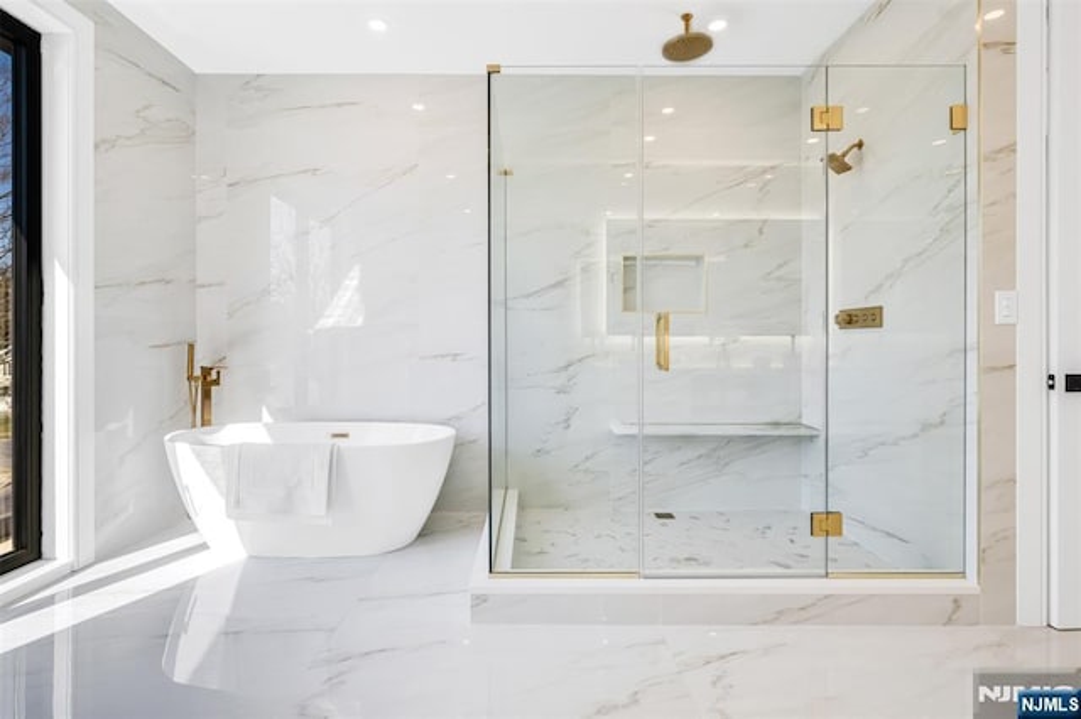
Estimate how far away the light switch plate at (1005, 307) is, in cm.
208.6
